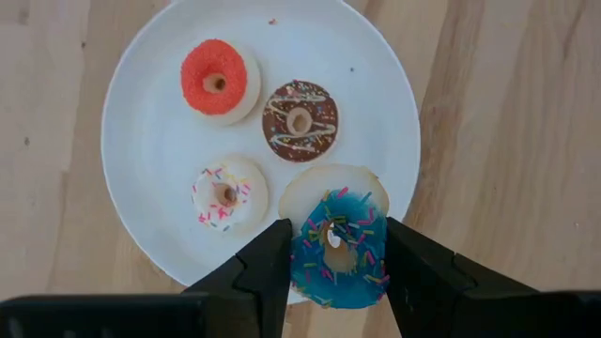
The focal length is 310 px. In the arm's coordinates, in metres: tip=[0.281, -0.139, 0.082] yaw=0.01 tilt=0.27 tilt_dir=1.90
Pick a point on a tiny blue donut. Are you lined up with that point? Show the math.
Tiny blue donut: at (338, 248)
Going straight down, the gripper lands at: (331, 224)
Gap right in the picture ≈ 0.002 m
Gap up in the picture ≈ -0.004 m
Picture right, in the arm's axes = (cos(yaw), sin(yaw)) = (cos(0.01), sin(0.01)) = (1.000, 0.010)
Picture up, in the arm's axes = (-sin(yaw), cos(yaw)) = (-0.010, 1.000)
Move = gap right * picture right + gap up * picture up = 0.002 * (1.000, 0.010) + (-0.004) * (-0.010, 1.000) = (0.002, -0.004) m
New position = tip + move = (0.281, -0.139) + (0.002, -0.004) = (0.283, -0.143) m
Distance to move = sqrt(0.002^2 + (-0.004)^2) = 0.004 m
Lined up (within 0.02 m)? 0.004 < 0.02, so yes
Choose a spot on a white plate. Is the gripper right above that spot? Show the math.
White plate: at (151, 141)
Going straight down, the gripper lands at: (331, 224)
Gap right in the picture ≈ -0.122 m
Gap up in the picture ≈ 0.031 m
Picture right, in the arm's axes = (cos(yaw), sin(yaw)) = (cos(0.01), sin(0.01)) = (1.000, 0.010)
Picture up, in the arm's axes = (-sin(yaw), cos(yaw)) = (-0.010, 1.000)
Move = gap right * picture right + gap up * picture up = -0.122 * (1.000, 0.010) + 0.031 * (-0.010, 1.000) = (-0.122, 0.030) m
New position = tip + move = (0.281, -0.139) + (-0.122, 0.030) = (0.159, -0.109) m
Distance to move = sqrt((-0.122)^2 + 0.030^2) = 0.126 m
Lined up (within 0.02 m)? 0.126 >= 0.02, so no
